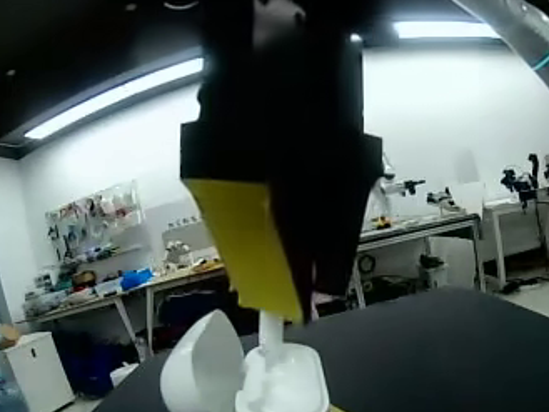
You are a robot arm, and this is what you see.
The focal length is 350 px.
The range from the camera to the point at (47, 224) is 3.27 metres.
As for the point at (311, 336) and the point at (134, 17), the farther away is the point at (134, 17).
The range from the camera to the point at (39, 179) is 3.34 metres.
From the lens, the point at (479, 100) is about 3.01 metres away.
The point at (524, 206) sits 2.39 metres from the camera.
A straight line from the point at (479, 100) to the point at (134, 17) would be 3.36 metres long.
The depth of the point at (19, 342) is 2.03 metres.
